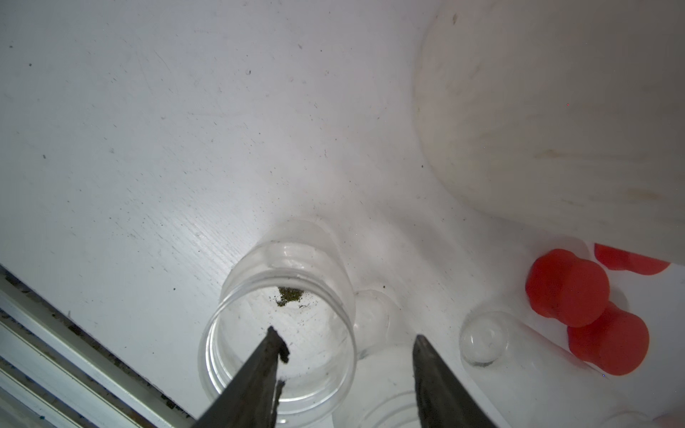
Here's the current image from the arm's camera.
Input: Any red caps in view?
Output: yes
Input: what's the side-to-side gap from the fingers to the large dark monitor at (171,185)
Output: No large dark monitor in view, so I can't say.
